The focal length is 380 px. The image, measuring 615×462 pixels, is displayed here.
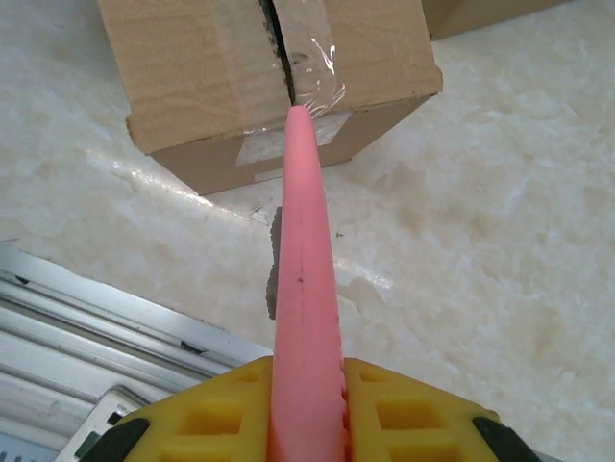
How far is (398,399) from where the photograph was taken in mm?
72

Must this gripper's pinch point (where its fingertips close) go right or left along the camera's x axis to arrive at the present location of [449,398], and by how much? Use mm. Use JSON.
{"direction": "right", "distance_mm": 27}

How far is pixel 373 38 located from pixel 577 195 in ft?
1.032

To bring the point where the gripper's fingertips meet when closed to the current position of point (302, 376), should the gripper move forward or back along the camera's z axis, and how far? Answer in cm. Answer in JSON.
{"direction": "back", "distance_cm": 2.5}

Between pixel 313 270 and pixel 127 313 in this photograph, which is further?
pixel 127 313

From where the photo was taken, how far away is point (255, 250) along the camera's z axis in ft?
1.054

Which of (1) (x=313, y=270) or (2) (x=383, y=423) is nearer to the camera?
(2) (x=383, y=423)

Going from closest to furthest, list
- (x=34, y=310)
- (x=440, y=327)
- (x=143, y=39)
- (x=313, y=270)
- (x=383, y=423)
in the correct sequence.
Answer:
(x=383, y=423)
(x=313, y=270)
(x=143, y=39)
(x=34, y=310)
(x=440, y=327)

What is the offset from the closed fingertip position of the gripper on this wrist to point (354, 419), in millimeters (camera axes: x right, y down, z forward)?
(8, -2, -25)

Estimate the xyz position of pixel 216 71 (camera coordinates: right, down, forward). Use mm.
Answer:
(-37, -67, 155)

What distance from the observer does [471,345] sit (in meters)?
0.352

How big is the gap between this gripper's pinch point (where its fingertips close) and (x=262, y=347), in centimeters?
24.1

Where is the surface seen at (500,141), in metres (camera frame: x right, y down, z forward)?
(0.182, -0.088, 0.355)

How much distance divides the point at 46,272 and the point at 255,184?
0.588 feet

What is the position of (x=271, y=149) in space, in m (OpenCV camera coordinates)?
(-0.019, -0.045, 0.202)

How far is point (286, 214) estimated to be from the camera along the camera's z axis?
0.326 ft

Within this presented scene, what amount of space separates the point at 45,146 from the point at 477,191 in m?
0.371

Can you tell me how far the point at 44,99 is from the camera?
0.296 meters

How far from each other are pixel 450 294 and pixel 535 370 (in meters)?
0.118

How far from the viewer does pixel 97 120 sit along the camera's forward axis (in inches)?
11.88

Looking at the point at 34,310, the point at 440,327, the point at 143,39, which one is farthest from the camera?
the point at 440,327

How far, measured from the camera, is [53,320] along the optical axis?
0.295 m

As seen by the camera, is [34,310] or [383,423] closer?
[383,423]

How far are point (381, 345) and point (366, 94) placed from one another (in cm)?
23.9

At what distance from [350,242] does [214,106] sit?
203 millimetres

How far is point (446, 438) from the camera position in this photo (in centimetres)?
6.0

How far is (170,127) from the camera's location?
0.496 ft
